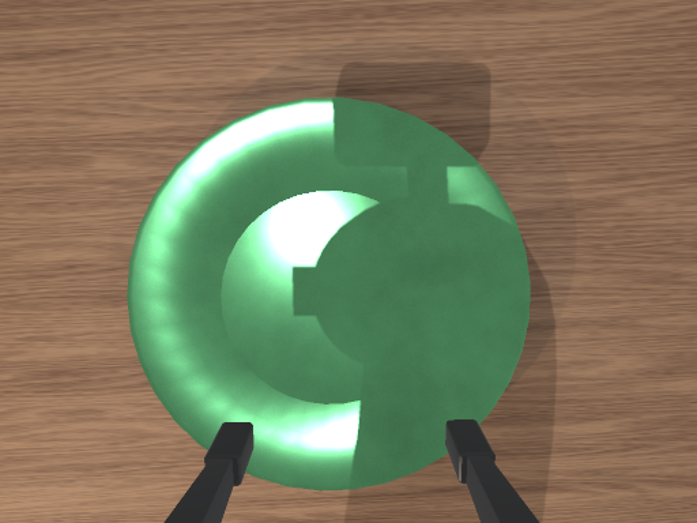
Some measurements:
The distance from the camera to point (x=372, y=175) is 10 inches.
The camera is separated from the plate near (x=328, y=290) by 10 inches.
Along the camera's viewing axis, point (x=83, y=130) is 10 inches out.
